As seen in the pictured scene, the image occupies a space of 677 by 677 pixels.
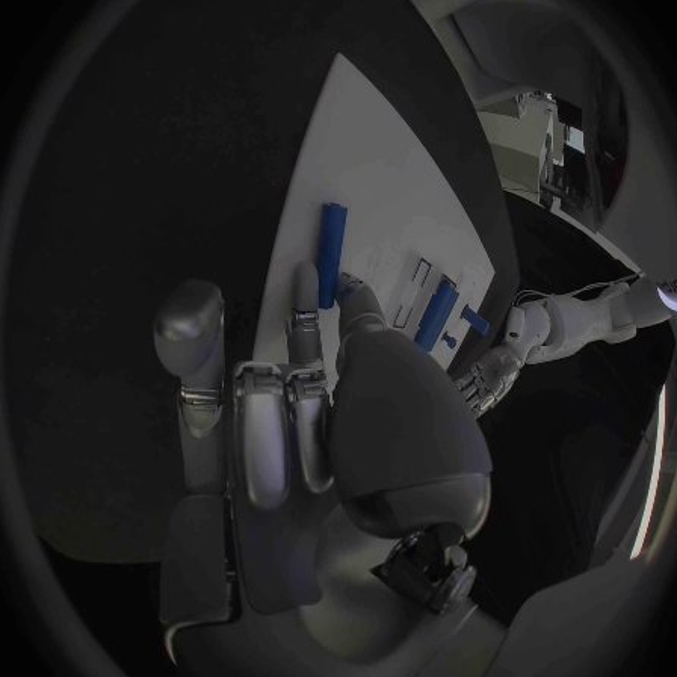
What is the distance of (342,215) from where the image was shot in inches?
4.28

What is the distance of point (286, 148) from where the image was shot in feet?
0.29

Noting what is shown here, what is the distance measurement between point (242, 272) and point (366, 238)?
0.280ft

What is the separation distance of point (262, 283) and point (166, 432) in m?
0.12

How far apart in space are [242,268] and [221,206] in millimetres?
30

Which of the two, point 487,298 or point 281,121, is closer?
point 281,121

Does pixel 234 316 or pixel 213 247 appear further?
pixel 234 316

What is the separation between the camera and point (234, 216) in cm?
9.1

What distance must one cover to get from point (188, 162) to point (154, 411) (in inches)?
5.13

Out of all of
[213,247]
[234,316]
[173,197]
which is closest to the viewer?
[173,197]

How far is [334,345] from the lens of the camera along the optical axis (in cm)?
16.7

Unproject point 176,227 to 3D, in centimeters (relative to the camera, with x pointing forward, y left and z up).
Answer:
(7.6, 8.0, 4.5)

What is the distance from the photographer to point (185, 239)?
0.08 metres

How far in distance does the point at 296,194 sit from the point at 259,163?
0.080 ft

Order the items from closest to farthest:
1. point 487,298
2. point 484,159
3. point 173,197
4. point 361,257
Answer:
point 173,197 → point 361,257 → point 484,159 → point 487,298

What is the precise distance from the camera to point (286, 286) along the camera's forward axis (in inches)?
4.80

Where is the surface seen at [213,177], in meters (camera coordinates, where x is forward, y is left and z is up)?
(0.076, 0.060, 0.063)

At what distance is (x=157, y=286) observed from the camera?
3.21 inches

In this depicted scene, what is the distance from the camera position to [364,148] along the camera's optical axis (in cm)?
10.7

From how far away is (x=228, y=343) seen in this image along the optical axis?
12.0 centimetres

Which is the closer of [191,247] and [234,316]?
[191,247]

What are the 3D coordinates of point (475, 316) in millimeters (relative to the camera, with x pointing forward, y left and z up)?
(260, -201, 26)

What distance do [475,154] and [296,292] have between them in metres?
0.23
